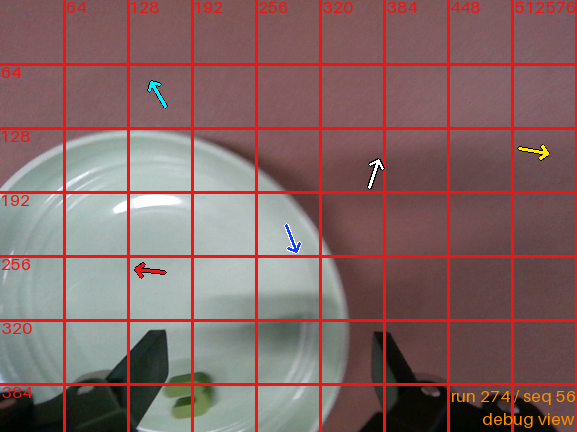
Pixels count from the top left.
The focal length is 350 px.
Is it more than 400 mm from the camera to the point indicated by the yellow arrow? No
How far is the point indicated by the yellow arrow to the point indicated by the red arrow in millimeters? 224
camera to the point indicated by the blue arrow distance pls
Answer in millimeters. 179
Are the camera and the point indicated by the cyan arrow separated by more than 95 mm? Yes
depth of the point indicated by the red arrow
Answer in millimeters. 191
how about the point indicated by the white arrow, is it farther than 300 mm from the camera No
